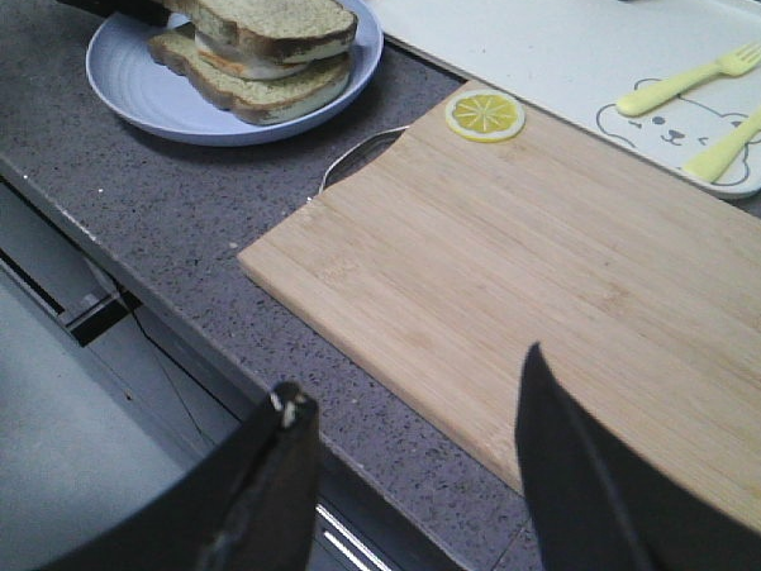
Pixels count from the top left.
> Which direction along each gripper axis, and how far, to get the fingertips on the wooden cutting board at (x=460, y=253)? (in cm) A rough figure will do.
right: 3 cm, down: 6 cm, forward: 25 cm
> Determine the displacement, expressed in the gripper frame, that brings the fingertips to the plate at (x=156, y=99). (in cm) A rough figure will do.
left: 20 cm, up: 1 cm, forward: 40 cm
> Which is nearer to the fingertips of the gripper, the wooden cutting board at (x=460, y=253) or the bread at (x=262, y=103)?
the wooden cutting board
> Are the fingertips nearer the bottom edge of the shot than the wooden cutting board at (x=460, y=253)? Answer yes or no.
yes
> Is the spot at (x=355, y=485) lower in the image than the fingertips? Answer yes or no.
yes
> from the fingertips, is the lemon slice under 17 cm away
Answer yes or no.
no
